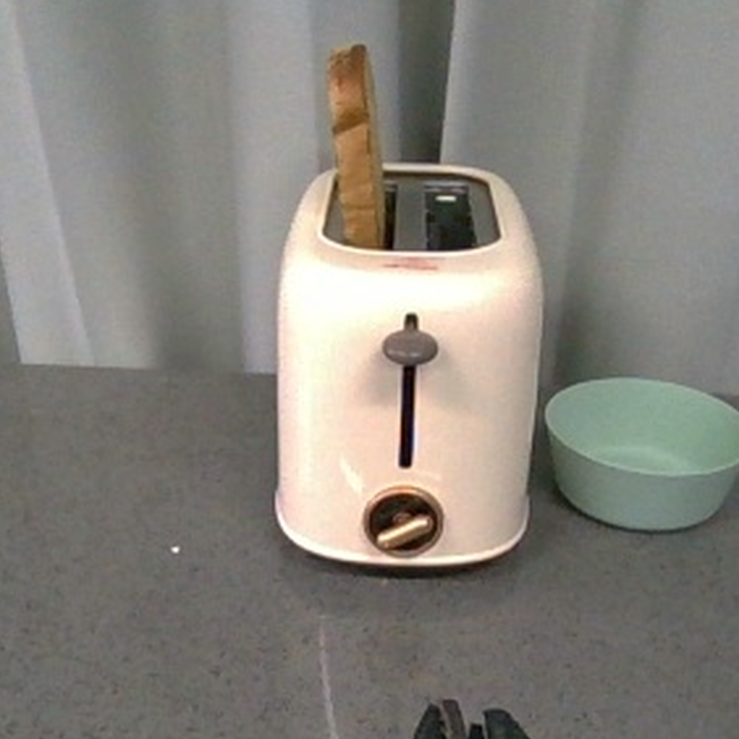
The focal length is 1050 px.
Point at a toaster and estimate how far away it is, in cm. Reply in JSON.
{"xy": [410, 339], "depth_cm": 45.1}
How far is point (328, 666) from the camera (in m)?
0.490
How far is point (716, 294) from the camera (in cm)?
71.4
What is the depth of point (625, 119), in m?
0.670
